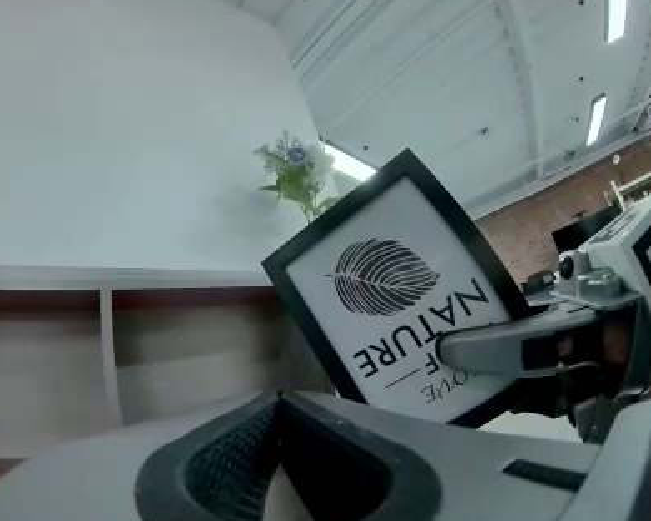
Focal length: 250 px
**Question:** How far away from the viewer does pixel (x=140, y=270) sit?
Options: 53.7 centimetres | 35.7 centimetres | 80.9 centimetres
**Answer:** 35.7 centimetres

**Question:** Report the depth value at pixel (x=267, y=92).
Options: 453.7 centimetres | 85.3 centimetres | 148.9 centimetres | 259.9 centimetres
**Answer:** 85.3 centimetres

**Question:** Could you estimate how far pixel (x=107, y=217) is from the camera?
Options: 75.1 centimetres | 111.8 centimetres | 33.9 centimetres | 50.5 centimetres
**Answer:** 33.9 centimetres

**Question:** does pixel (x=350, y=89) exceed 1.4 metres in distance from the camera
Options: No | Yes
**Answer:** Yes

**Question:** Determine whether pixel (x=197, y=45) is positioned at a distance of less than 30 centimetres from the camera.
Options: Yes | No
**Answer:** No

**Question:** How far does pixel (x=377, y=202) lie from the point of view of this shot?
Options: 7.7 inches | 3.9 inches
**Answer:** 7.7 inches

